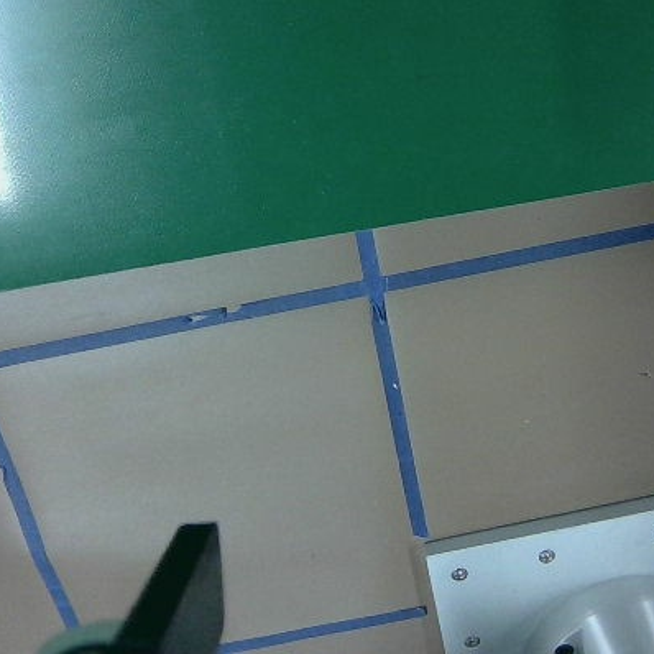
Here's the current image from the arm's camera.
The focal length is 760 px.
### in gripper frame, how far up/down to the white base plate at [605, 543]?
Down: 17.1 centimetres

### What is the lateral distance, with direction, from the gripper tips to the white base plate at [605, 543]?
Right: 13.1 centimetres

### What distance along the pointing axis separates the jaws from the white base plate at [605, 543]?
Approximately 33.7 centimetres

